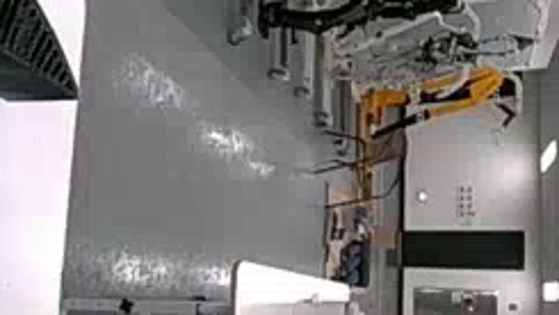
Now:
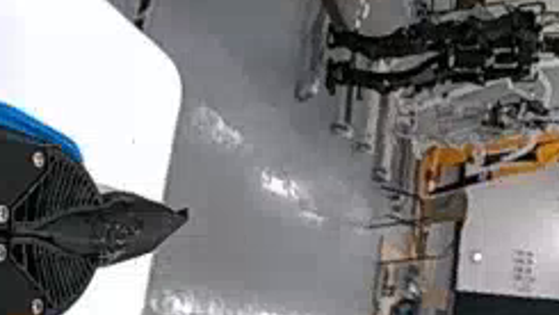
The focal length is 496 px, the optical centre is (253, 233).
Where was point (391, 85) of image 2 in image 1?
[323, 24]
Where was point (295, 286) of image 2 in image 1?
[244, 233]
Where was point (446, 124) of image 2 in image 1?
[381, 64]
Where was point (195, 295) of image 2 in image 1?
[142, 249]
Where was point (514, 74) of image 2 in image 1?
[442, 6]
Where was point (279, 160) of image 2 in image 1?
[218, 108]
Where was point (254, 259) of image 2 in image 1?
[200, 208]
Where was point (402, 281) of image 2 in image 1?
[351, 224]
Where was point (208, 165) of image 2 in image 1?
[143, 114]
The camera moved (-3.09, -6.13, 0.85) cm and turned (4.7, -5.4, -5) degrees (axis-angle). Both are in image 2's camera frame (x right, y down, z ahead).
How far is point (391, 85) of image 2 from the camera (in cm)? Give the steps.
In image 1: (323, 24)
Lens distortion: small
With the camera's turn undone = (323, 24) rotated by (-4.7, 5.4, 5) degrees = (385, 76)
Disparity in y = 76 - 85 = -9 px, too small to triangulate
Depth by eye: about 299.0 cm
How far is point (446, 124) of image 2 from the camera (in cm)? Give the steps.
In image 1: (381, 64)
Lens distortion: small
With the camera's turn undone = (381, 64) rotated by (-4.7, 5.4, 5) degrees = (441, 118)
Disparity in y = 118 - 124 = -6 px, too small to triangulate
Depth by eye: about 484.3 cm
